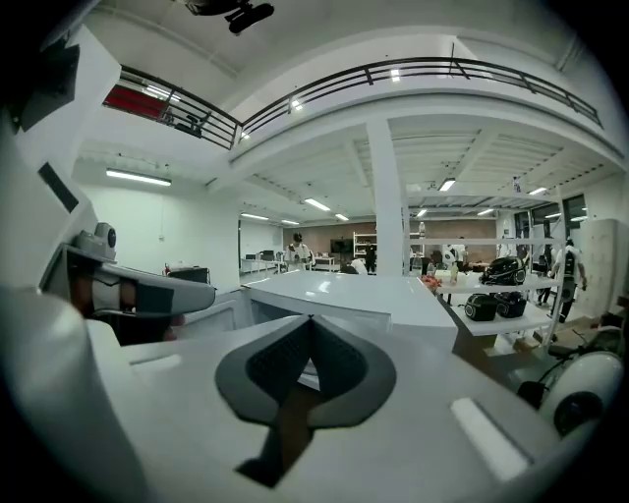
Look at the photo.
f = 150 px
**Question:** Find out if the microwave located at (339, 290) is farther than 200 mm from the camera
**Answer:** Yes.

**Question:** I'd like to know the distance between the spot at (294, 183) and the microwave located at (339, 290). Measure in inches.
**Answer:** About 131.0 in.

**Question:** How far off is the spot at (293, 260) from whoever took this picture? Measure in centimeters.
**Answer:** About 265.9 cm.

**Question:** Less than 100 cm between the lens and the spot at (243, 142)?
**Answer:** No.

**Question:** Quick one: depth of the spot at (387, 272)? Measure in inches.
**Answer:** About 44.5 in.

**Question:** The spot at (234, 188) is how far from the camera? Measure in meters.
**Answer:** About 3.227 m.

